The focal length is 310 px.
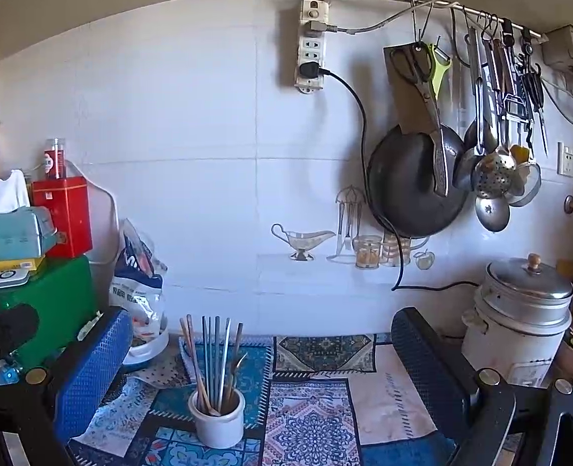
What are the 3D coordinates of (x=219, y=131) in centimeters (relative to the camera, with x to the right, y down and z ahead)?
(-13.5, -20.8, 59.9)

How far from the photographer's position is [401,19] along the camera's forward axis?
0.514 metres

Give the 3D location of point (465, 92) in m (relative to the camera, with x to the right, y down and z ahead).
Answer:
(0.403, -0.302, 0.548)

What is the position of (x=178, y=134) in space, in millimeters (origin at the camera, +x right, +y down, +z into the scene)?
(-225, -208, 602)

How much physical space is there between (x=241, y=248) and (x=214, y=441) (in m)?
0.396

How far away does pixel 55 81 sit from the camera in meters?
0.565

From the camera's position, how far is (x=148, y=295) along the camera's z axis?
0.580 m

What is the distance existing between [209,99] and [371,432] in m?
0.727

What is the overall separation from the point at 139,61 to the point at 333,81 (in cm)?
43.0

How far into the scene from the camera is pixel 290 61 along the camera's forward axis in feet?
1.825

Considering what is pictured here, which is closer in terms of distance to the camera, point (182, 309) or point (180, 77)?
point (180, 77)

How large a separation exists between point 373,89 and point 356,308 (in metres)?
0.474

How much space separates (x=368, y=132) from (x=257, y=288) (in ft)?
1.342

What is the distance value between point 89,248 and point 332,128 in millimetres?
638

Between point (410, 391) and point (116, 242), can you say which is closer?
point (410, 391)

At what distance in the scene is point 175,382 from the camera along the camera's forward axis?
581 millimetres

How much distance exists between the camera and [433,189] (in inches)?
21.11

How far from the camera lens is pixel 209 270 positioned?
0.675m

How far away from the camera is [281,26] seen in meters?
0.535

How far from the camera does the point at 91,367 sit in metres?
0.078

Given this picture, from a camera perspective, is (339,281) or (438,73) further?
(339,281)
